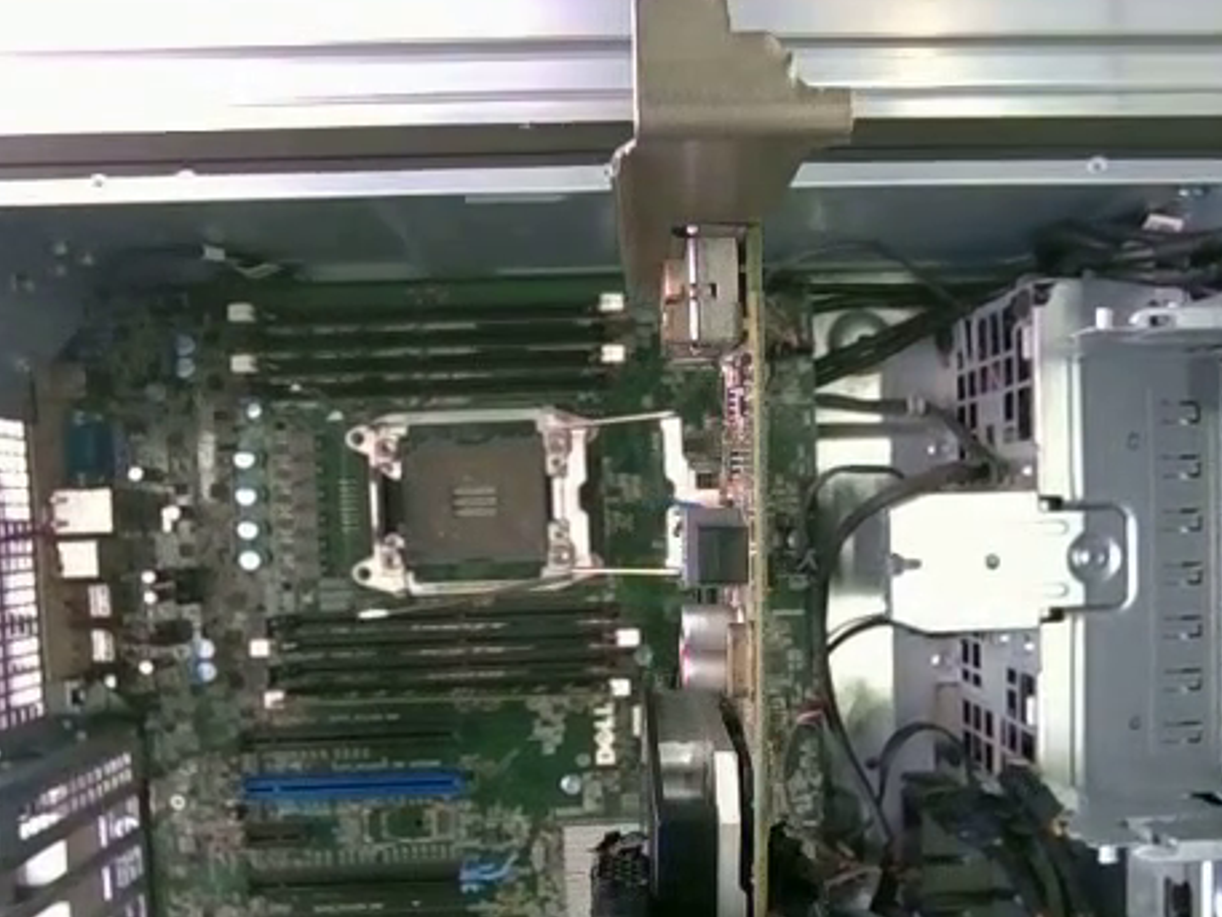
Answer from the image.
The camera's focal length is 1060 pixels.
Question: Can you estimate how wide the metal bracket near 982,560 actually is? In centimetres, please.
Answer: 4.7

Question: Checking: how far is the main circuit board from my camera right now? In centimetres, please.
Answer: 43.8

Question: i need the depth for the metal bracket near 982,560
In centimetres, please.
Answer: 36.7

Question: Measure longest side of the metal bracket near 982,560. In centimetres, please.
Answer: 8.4

